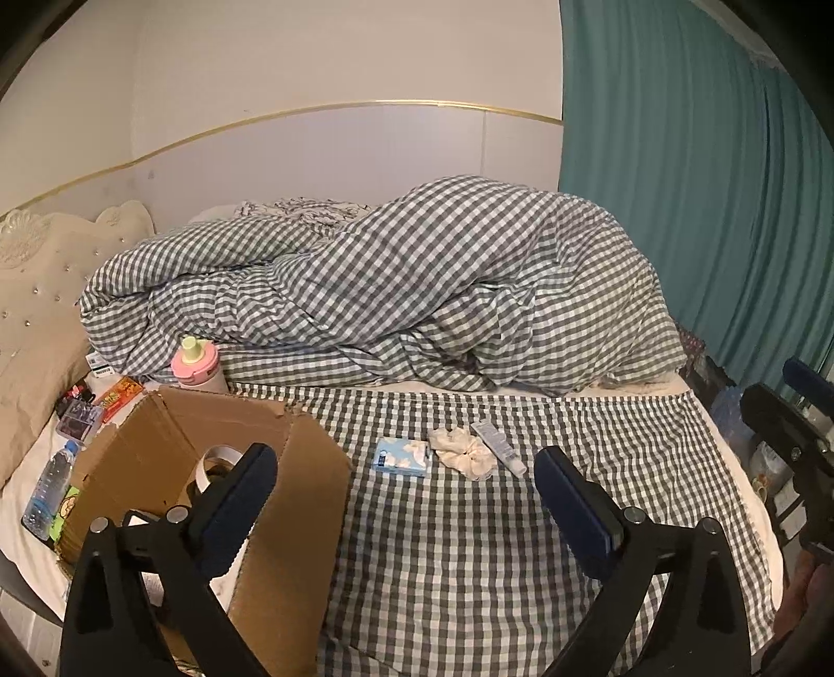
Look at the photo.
With x increasing toward the image's left edge, which of the cream fabric scrunchie or the pink-lidded bottle at pixel (196,365) has the larger x? the pink-lidded bottle
If you traced a finger across the picture starting from its right side, would it hit the white tube after the pink-lidded bottle at pixel (196,365)? no
